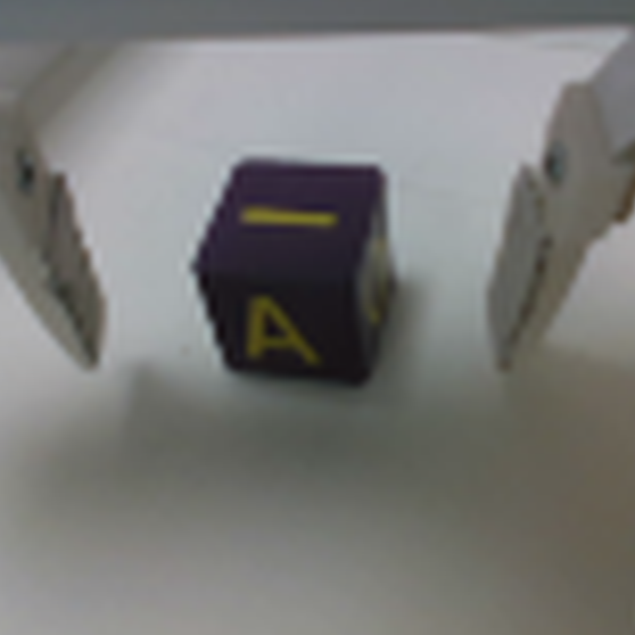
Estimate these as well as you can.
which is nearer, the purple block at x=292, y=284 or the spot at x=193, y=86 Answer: The purple block at x=292, y=284
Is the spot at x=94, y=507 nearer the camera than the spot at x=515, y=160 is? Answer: Yes
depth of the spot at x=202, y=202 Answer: About 24cm
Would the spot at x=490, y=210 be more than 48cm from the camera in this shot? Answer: No
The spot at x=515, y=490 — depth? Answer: About 17cm
